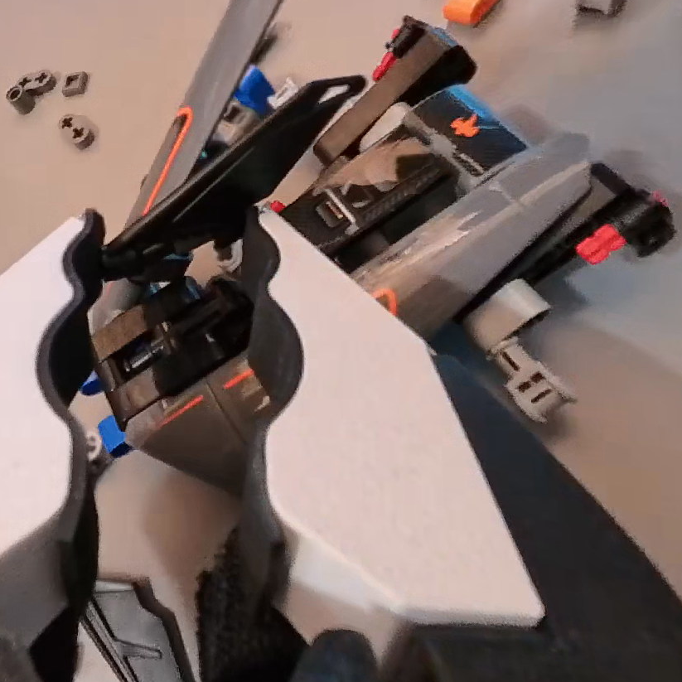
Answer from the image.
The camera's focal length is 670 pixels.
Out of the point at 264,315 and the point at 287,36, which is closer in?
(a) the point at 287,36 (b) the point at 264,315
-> (b) the point at 264,315
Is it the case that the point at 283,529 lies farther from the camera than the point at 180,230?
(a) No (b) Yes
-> (a) No
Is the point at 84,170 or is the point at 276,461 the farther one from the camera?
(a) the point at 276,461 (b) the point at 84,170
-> (b) the point at 84,170
